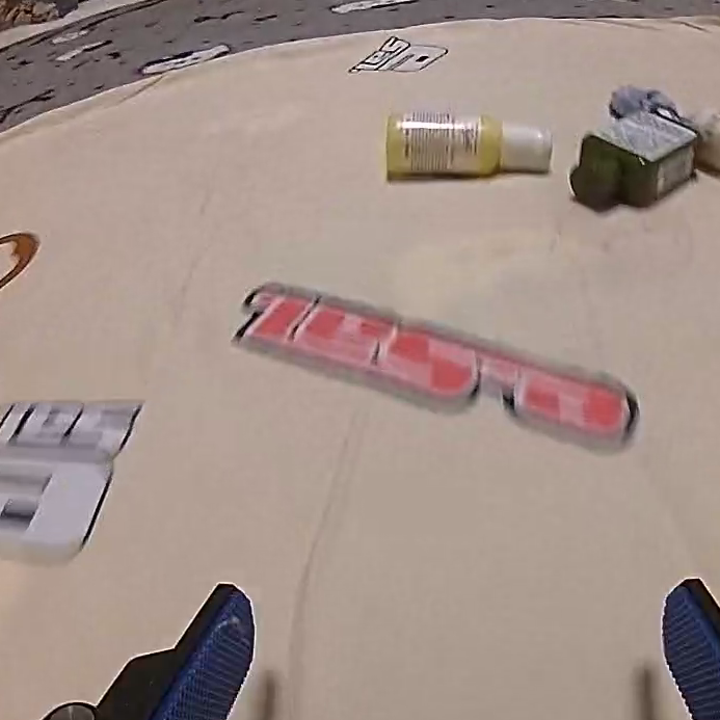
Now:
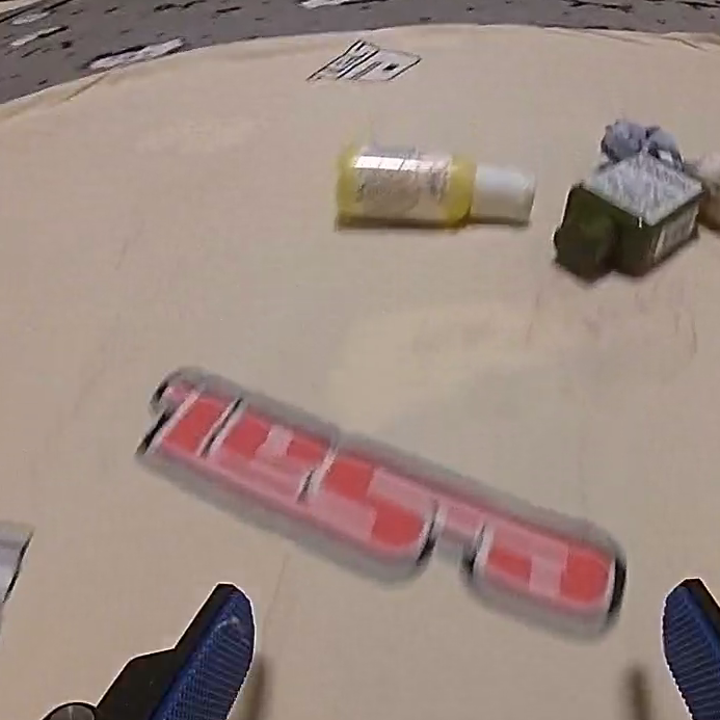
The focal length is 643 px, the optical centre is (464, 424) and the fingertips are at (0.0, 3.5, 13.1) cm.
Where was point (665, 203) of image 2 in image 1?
[663, 146]
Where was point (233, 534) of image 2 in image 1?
[316, 389]
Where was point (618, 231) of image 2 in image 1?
[623, 169]
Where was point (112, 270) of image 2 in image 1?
[193, 222]
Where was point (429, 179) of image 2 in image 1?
[464, 135]
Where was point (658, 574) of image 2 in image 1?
[664, 409]
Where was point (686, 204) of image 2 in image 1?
[681, 146]
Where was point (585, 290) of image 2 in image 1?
[598, 218]
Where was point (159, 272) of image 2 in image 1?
[236, 220]
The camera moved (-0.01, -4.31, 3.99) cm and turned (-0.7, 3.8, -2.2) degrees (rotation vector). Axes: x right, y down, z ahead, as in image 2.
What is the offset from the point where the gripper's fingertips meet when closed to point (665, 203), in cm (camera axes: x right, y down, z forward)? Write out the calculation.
In image 1: (663, 146)
Lens distortion: too large to triangulate
Depth ≈ 23.8 cm
Right of the camera ≈ 8.1 cm
Down from the camera ≈ -8.9 cm
From the fingertips = (right, down, depth) - fingertips = (8.1, -8.9, 23.8) - (0.0, 3.5, 13.1) = (8.1, -12.4, 10.7) cm
Would closing now pinch that exact spot? no
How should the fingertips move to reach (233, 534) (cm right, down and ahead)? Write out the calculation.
In image 1: (316, 389)
Lens distortion: large, but it has little effect on this depth
Corrected for the turn = (316, 389) rotated by (0.7, -3.8, 2.2) degrees = (272, 374)
Disparity in y = 374 - 534 = -160 px
Pixels from centre = 374 - 424 = -50 px
Depth = (focal length * move down - pixels from centre * move ahead) / disparity = (643 * (-4.31) - (-50) * 3.99) / (-160) = (-2771.33 - (-199.5)) / (-160) = -2571.83 / (-160) = 16.1 cm
Right of the camera ≈ -6.1 cm
Down from the camera ≈ 2.9 cm
From the fingertips = (right, down, depth) - fingertips = (-6.1, 2.9, 16.1) - (0.0, 3.5, 13.1) = (-6.1, -0.6, 3.0) cm
Would closing now pinch that exact spot? no
